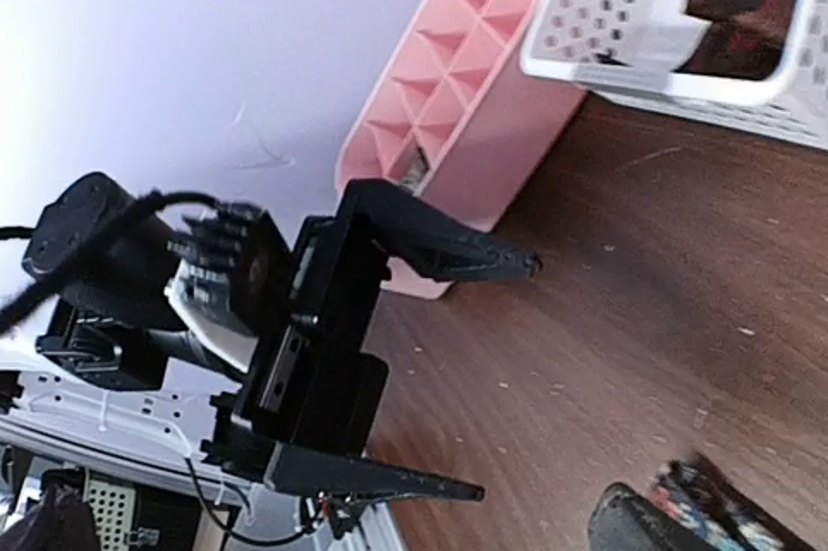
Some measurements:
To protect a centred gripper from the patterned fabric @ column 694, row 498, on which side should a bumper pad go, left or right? right
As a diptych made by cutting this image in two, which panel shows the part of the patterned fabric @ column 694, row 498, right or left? right
